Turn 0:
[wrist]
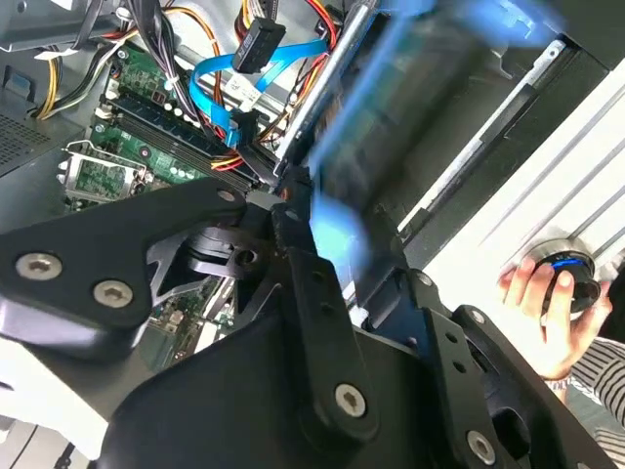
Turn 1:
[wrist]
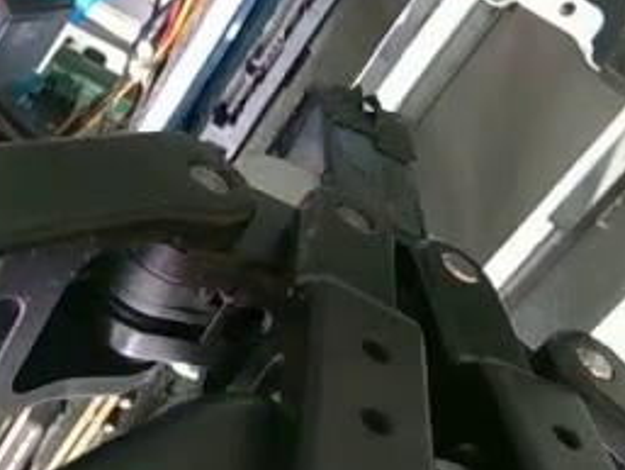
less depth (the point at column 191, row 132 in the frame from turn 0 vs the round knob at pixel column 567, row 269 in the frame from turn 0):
point at column 191, row 132 in the frame from turn 0
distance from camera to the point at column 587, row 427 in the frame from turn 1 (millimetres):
100
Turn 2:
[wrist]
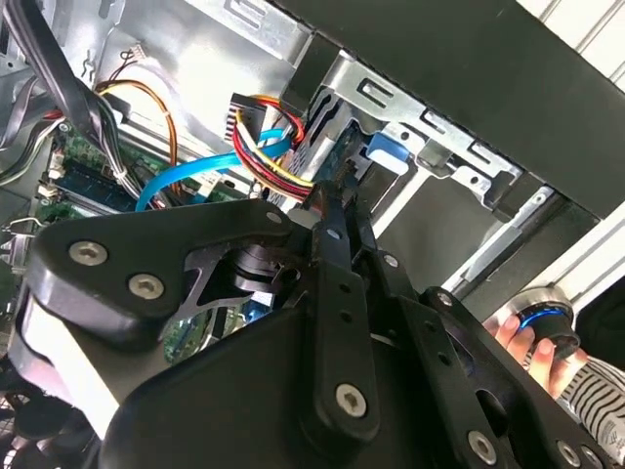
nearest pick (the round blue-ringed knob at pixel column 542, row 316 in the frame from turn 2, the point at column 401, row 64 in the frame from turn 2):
point at column 401, row 64 in the frame from turn 2
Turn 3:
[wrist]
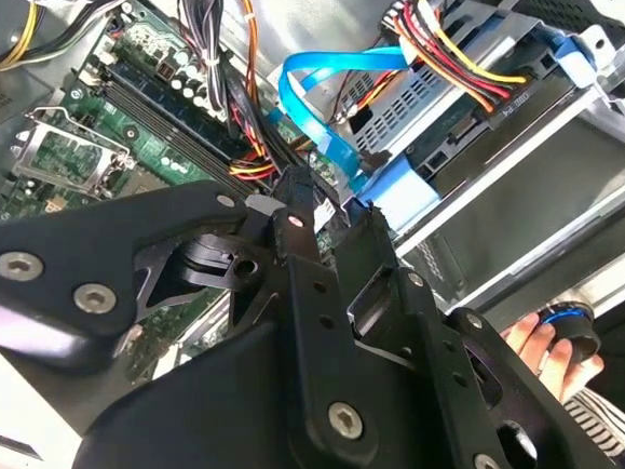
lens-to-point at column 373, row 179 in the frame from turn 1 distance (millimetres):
143
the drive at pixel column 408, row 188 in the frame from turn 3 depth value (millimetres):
190
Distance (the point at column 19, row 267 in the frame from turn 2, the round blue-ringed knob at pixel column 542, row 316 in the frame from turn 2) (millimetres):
491
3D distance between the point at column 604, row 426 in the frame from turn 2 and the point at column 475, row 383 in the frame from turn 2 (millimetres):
728
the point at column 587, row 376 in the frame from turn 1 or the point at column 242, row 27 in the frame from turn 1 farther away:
point at column 242, row 27 in the frame from turn 1
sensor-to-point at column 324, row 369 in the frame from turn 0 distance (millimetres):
66
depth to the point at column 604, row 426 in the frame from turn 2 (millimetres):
619
